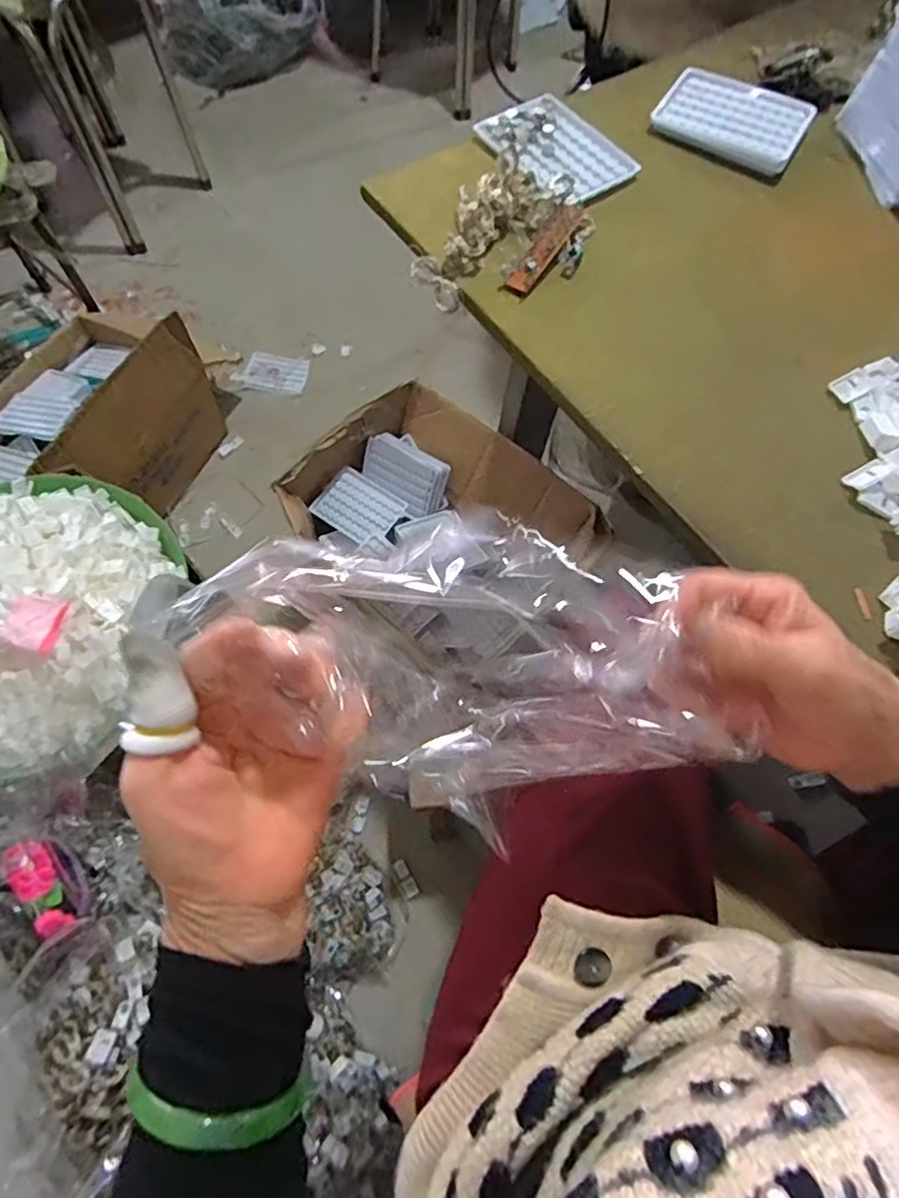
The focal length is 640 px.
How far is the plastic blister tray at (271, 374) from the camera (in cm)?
135.8
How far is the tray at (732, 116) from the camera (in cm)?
59.6
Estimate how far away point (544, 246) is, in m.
0.51
